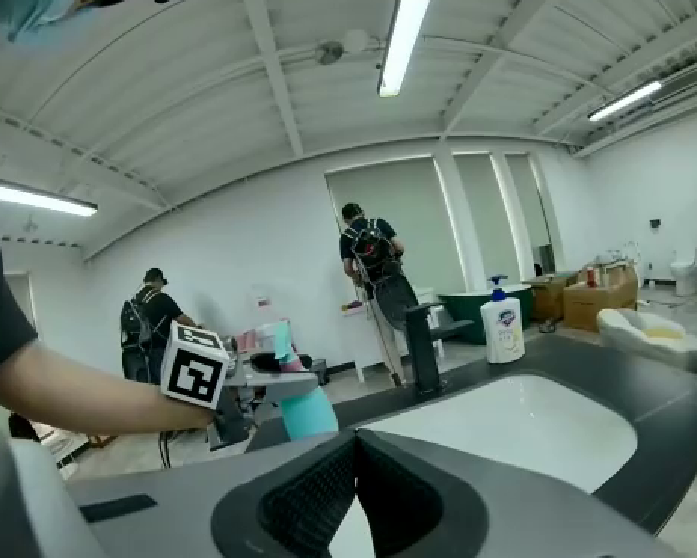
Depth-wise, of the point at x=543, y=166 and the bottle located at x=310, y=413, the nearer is the bottle located at x=310, y=413.
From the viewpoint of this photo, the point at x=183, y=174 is 2.46 m away.
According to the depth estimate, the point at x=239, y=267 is 2.75 m from the camera.
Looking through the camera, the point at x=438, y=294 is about 2.79 m away.
